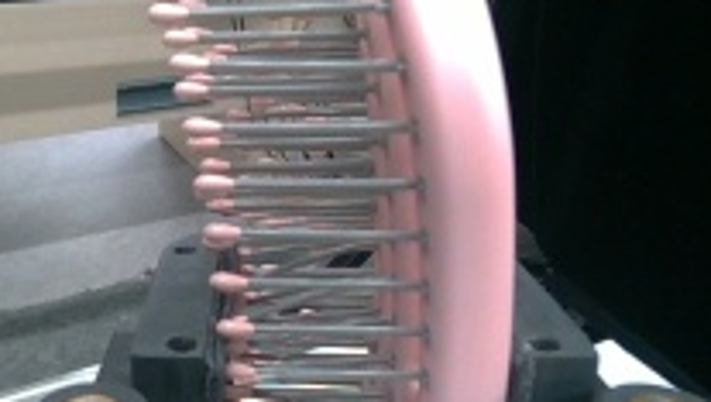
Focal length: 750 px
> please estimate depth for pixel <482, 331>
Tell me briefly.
0.08 m, roughly.
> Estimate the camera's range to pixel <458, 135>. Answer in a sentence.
Its depth is about 0.07 m.
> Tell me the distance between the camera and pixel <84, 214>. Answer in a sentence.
Its depth is about 1.73 m.
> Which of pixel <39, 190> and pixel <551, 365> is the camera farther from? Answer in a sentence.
It's pixel <39, 190>.
